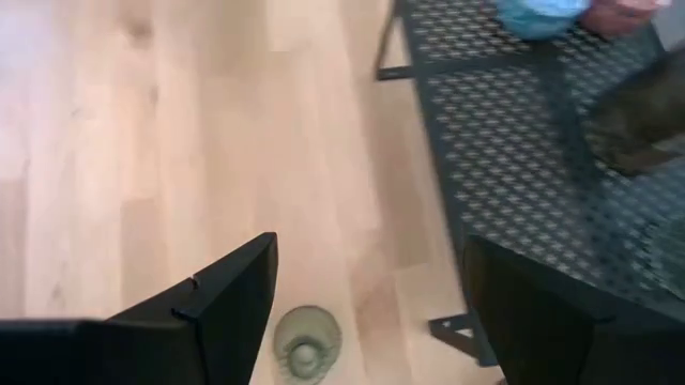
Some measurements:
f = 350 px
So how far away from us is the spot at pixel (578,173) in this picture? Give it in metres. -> 0.272 metres
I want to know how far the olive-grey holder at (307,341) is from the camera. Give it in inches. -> 13.0 inches
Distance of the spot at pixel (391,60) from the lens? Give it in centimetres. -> 43.6 centimetres
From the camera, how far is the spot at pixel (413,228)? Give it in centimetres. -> 39.4 centimetres
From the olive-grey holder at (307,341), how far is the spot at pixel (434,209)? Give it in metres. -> 0.198 metres
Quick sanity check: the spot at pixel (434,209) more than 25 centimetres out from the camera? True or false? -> true
